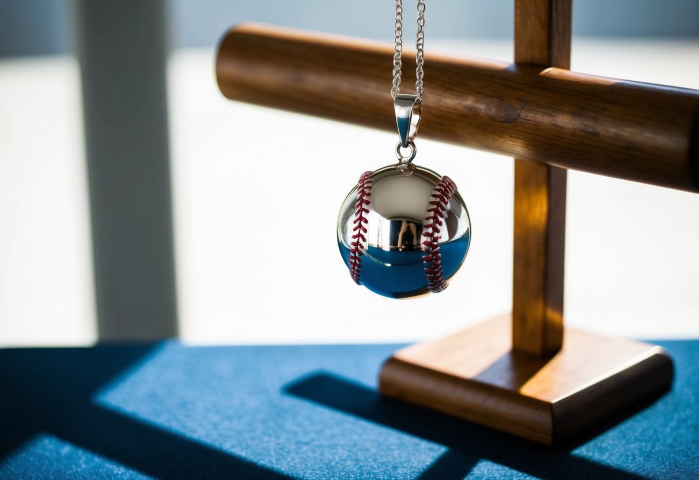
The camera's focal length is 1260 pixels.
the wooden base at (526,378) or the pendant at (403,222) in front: the pendant
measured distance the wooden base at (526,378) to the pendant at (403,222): 4.6 centimetres
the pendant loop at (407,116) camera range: 19.5 centimetres
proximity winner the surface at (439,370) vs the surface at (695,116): the surface at (695,116)
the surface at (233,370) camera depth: 25.1 centimetres
